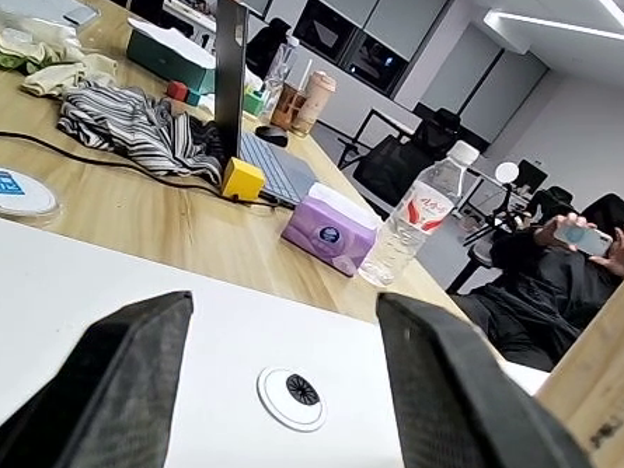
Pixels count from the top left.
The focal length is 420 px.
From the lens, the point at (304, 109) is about 129.2 centimetres away.
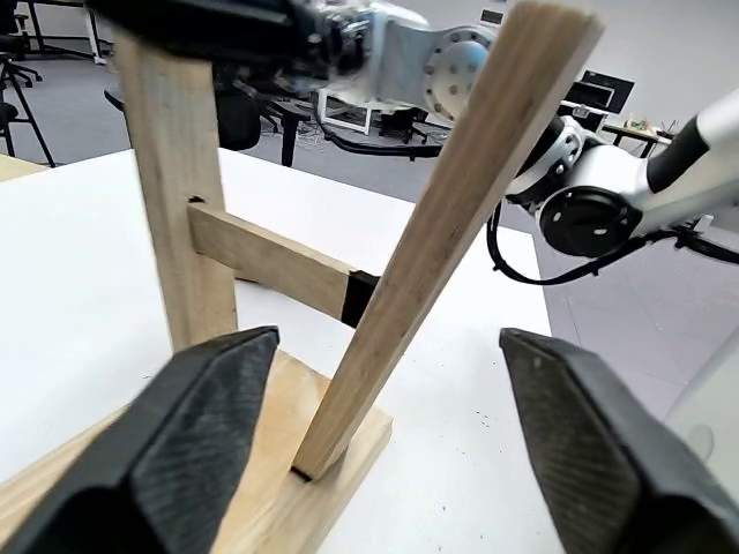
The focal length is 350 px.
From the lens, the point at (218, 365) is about 6.9 centimetres away.
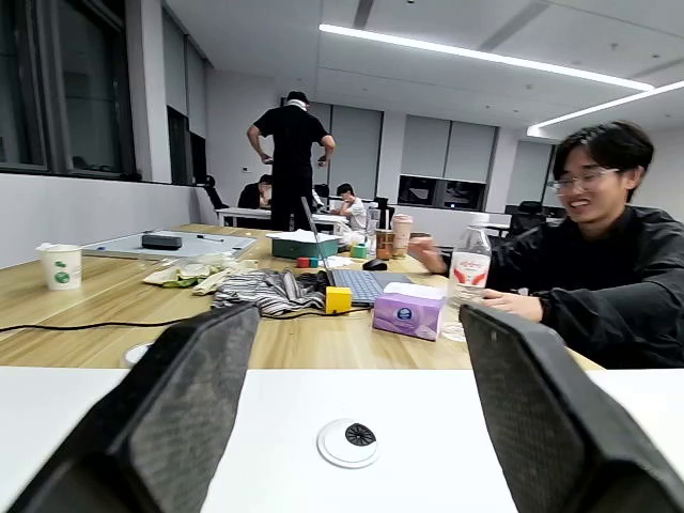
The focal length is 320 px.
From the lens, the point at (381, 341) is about 53.8 centimetres away.
